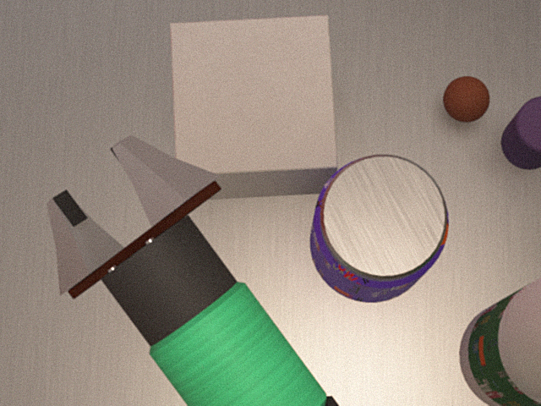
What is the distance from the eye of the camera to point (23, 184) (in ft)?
2.883

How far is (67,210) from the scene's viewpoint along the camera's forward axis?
2.234 ft

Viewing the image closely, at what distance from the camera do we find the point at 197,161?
2.595 feet

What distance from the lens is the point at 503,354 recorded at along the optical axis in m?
0.698

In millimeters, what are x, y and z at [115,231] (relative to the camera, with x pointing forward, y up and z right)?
(873, -20, -108)

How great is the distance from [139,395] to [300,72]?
24.6cm

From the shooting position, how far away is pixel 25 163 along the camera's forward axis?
2.892 feet

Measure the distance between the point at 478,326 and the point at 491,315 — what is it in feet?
0.117

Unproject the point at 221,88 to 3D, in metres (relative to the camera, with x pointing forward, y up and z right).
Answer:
(0.799, 0.073, -0.032)

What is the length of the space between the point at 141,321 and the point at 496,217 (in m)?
0.321

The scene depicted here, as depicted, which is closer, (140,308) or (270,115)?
(140,308)

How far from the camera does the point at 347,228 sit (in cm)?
75.6

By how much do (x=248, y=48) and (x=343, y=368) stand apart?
22.8cm

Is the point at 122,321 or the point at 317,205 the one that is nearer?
the point at 317,205

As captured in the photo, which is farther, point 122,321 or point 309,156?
point 122,321

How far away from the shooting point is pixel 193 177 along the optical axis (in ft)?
2.094

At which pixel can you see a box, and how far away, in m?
[255,103], 0.798 m

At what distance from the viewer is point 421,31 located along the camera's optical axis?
2.948ft

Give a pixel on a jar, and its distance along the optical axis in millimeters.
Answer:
(378, 227), 756 millimeters
